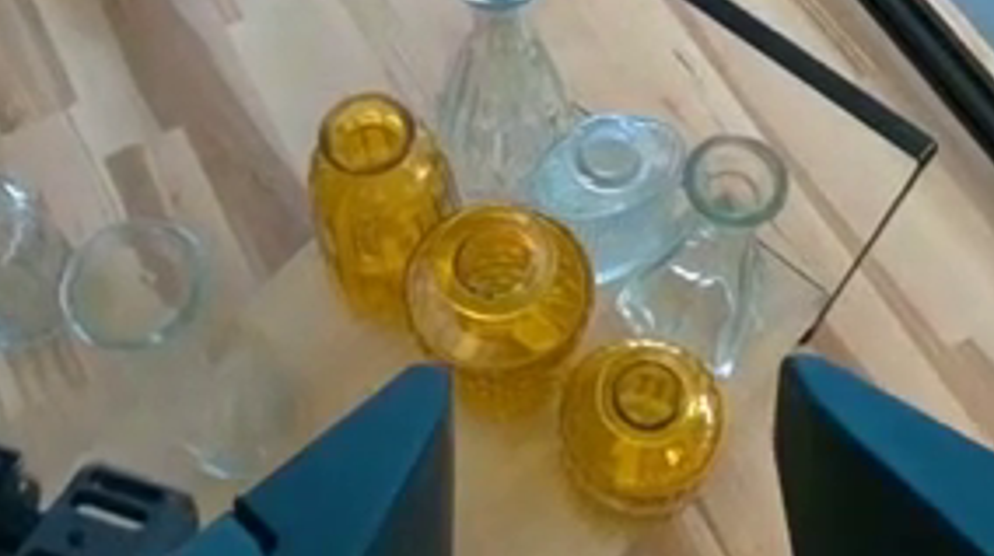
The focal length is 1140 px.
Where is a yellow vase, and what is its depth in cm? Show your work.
Position in the image: (386, 194)
Edges: (310, 174), (427, 229)
Apparent size = sqrt((427 - 310)^2 + (229 - 174)^2) = 129 px
Actual size: about 5.0 cm
Distance = focal length * actual size / apparent size = 1140 * 5.0 / 129 = 44.2 cm
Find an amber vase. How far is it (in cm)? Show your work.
Position in the image: (502, 267)
Edges: (412, 269), (575, 343)
Apparent size = sqrt((575 - 412)^2 + (343 - 269)^2) = 179 px
Actual size: about 6.6 cm
Distance = focal length * actual size / apparent size = 1140 * 6.6 / 179 = 42.0 cm
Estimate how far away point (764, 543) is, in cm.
51.0
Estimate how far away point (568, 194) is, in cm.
45.2
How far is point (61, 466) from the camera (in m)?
0.525
